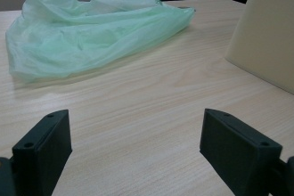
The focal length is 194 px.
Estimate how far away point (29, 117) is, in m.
0.185
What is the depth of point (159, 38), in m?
0.328
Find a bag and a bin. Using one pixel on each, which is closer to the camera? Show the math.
Bag: pixel (87, 36), depth ≈ 28.8 cm
Bin: pixel (275, 49), depth ≈ 24.4 cm
Depths: 24.4 < 28.8
Answer: bin
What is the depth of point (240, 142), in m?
0.072
